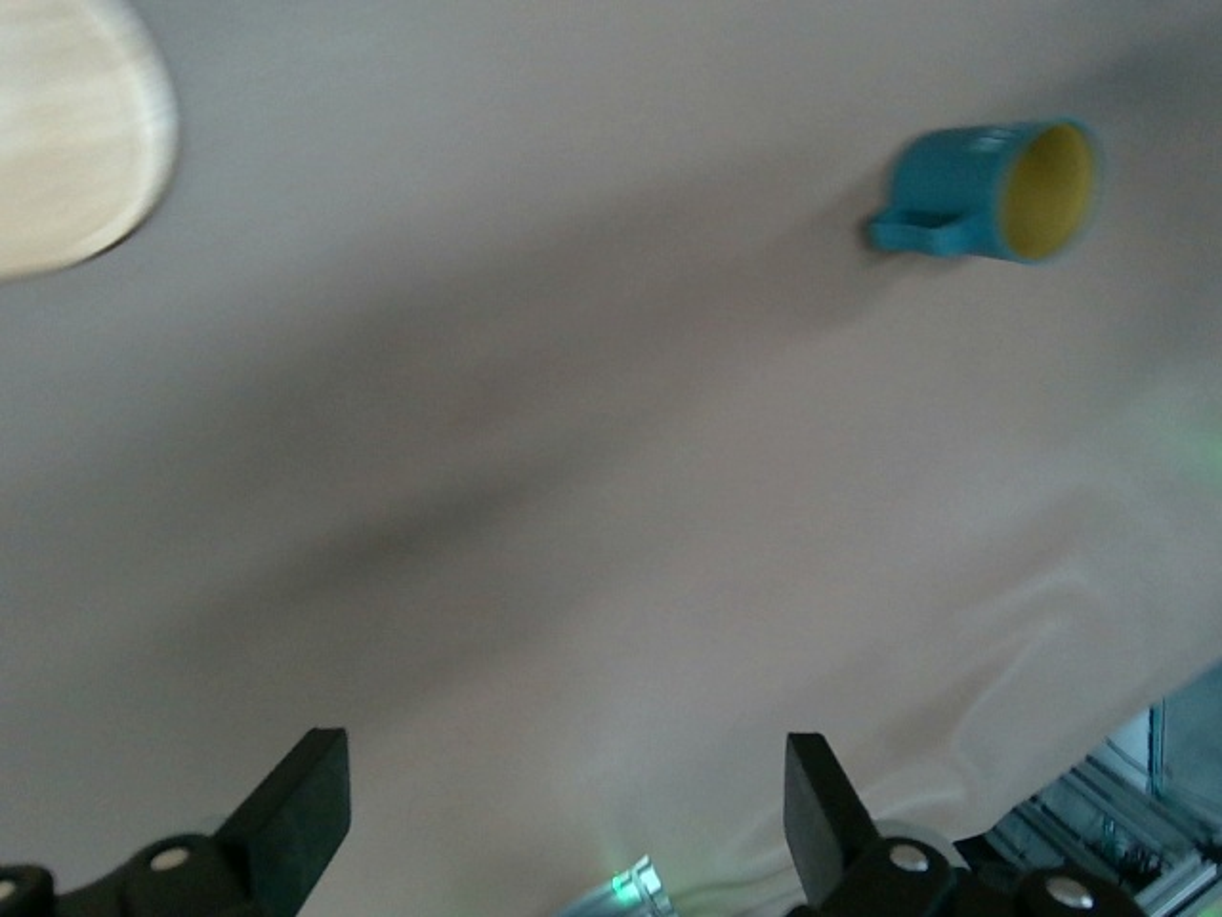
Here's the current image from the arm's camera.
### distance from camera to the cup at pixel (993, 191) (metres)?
0.406 m

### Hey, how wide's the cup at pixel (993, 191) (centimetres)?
7.2 cm

